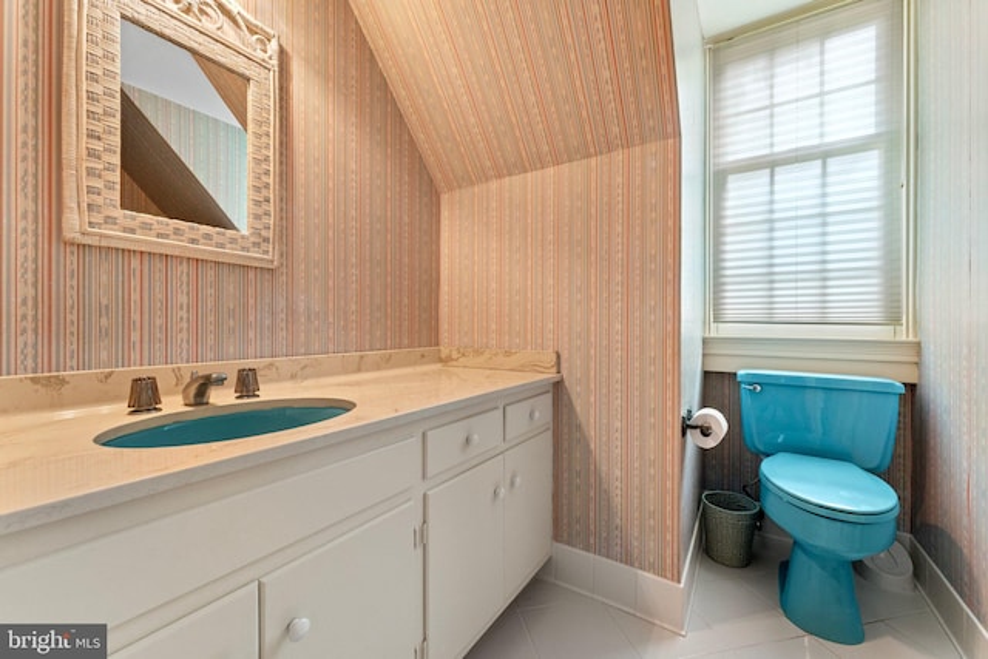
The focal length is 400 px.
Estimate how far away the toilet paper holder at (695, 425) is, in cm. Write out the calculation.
Edge pixels: (680, 425), (712, 425)
Real size ≈ 11.4 cm
Size in pixels = 712 - 680 = 32 px
Distance from the camera = focal length × real size / size in pixels = 400 × 11.4 / 32 = 142.5 cm
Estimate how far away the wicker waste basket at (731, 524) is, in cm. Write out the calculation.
Edge pixels: (730, 491), (730, 567)
Real size ≈ 32.2 cm
Size in pixels = 567 - 491 = 76 px
Distance from the camera = focal length × real size / size in pixels = 400 × 32.2 / 76 = 169.5 cm
